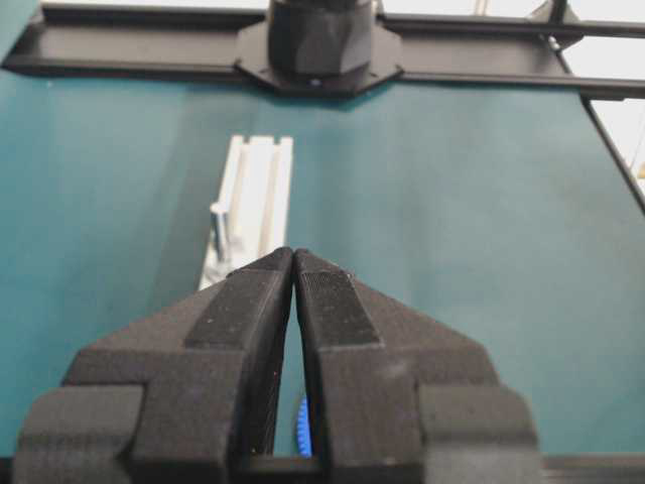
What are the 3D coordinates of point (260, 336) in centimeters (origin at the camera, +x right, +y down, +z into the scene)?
(-0.9, 1.7, 11.1)

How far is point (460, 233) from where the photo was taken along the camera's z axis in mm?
595

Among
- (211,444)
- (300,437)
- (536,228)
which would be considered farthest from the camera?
(536,228)

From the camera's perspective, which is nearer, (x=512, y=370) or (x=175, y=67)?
(x=512, y=370)

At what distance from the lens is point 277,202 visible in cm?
60.3

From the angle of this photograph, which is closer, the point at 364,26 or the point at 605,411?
the point at 605,411

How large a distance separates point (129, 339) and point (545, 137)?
2.349 feet

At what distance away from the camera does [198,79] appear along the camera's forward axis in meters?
0.804

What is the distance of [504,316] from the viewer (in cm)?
50.8

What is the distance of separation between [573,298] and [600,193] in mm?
178

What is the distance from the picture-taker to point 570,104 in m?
0.806

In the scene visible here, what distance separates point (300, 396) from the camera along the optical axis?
1.444 ft

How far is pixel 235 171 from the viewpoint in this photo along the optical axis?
25.25 inches

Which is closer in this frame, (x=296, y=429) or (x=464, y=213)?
(x=296, y=429)

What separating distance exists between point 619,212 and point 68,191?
541 millimetres

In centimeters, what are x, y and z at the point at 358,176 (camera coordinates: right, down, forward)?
(4.9, -6.2, 66.1)

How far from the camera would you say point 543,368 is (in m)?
0.462

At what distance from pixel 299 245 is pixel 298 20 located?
0.302 m

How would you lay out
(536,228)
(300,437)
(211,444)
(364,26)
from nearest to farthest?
(211,444) < (300,437) < (536,228) < (364,26)

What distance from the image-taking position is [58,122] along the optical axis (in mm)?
734

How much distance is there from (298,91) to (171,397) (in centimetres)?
70.0

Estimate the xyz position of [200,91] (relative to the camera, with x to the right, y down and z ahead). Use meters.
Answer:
(-0.140, -0.185, 0.809)

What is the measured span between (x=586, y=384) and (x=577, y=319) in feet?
0.234
